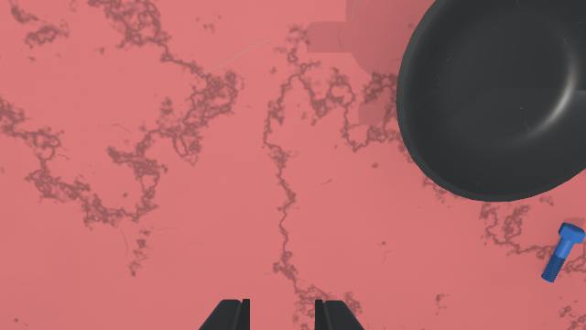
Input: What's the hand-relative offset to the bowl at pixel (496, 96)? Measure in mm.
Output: 86 millimeters to the right, 55 millimeters up, 78 millimeters forward
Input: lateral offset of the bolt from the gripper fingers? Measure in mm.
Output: 129 millimeters to the right
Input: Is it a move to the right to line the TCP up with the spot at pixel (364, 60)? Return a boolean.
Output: True
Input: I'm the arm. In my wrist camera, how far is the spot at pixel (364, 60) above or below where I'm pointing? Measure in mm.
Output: 69 millimeters up
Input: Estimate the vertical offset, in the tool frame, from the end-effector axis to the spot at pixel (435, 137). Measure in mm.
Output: 39 millimeters up
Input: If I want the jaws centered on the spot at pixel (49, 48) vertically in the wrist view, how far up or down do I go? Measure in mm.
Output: 72 millimeters up
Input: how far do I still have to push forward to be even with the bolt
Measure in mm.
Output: 97 millimeters
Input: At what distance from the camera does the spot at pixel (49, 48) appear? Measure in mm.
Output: 165 millimeters
